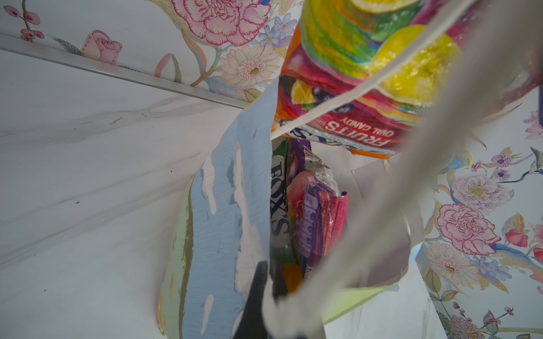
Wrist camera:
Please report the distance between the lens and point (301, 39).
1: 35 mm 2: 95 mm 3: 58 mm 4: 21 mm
2: 95 mm
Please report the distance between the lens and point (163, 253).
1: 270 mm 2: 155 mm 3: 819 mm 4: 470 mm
1: 270 mm
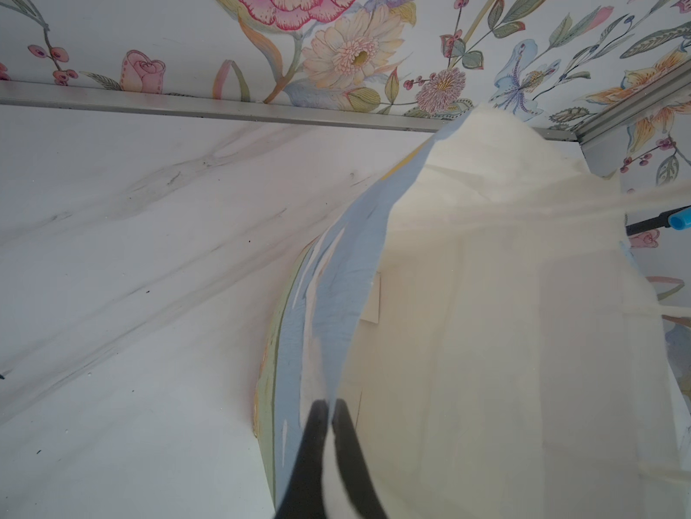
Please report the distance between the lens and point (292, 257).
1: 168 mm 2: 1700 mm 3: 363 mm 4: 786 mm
3: 363 mm
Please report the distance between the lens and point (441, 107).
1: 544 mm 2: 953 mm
1: 544 mm
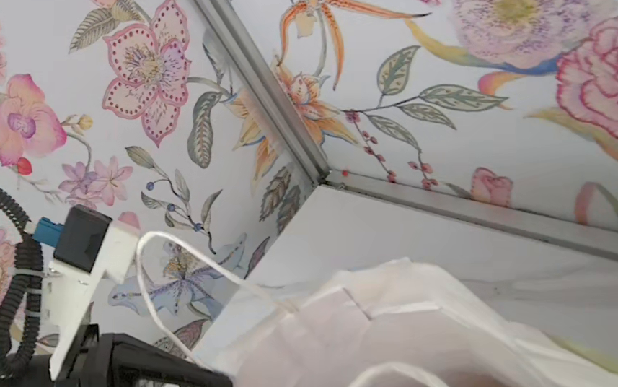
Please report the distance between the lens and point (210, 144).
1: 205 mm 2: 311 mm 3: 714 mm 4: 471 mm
3: 714 mm
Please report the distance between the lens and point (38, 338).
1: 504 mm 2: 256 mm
2: 256 mm
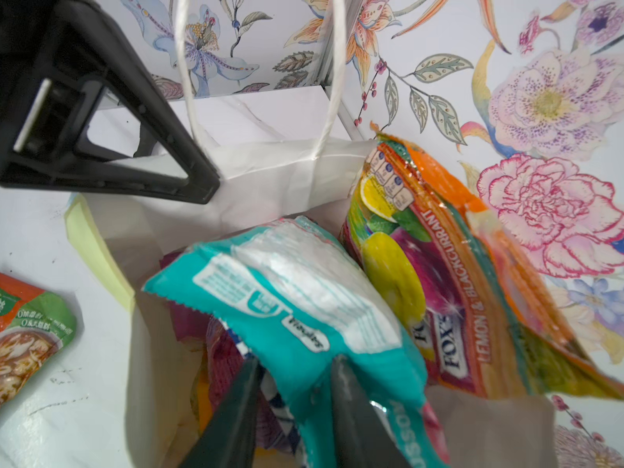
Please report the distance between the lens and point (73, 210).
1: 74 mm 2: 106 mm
2: 106 mm
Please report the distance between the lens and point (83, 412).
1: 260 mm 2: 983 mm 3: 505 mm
1: 260 mm
